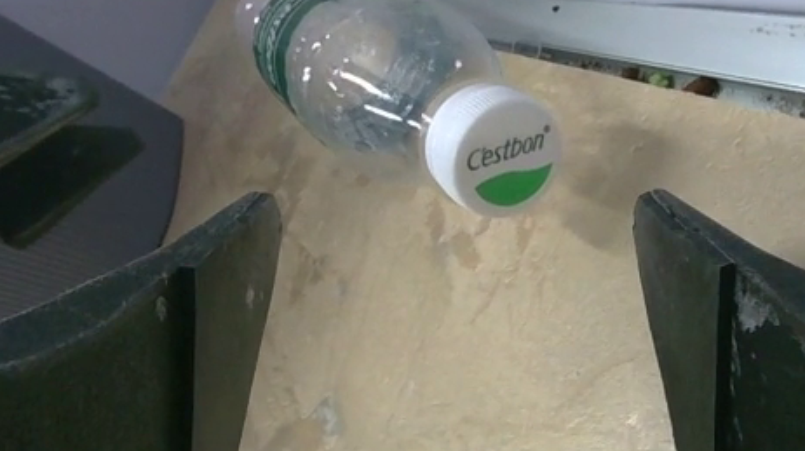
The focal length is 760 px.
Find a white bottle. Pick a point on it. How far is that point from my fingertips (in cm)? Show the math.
Where the fingertips would meet: pixel (456, 203), depth ≈ 15.0 cm
White bottle: pixel (375, 60), depth ≈ 22.1 cm
Forward = object depth − fingertip depth = 22.1 − 15.0 = 7.1 cm
Right of the fingertips ≈ -2.4 cm
Down from the fingertips ≈ -3.4 cm
Straight-line distance = √(forward² + right² + down²) = √(7.1² + (-2.4)² + (-3.4)²) = 8.2 cm
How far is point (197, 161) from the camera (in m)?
0.521
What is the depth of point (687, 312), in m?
0.115
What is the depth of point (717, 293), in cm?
10.1
